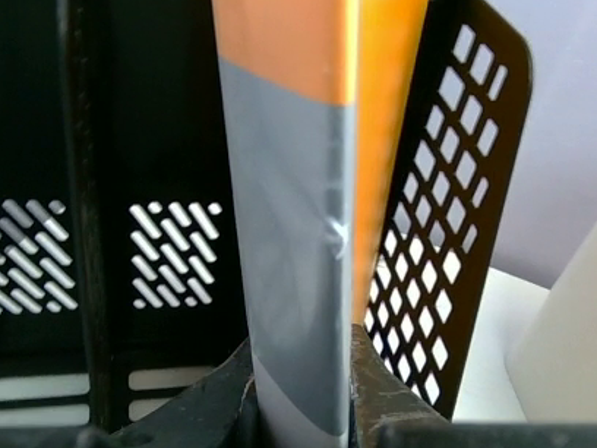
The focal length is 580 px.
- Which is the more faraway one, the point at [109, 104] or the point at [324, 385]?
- The point at [109, 104]
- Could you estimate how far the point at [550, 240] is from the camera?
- 20.8 inches
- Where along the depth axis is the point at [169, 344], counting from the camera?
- 15.2 inches
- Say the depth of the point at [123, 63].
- 10.5 inches
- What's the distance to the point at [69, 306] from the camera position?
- 14.4 inches
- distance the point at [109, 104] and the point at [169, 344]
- 6.9 inches
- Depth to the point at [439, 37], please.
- 10.8 inches
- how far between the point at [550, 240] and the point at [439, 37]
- 12.7 inches
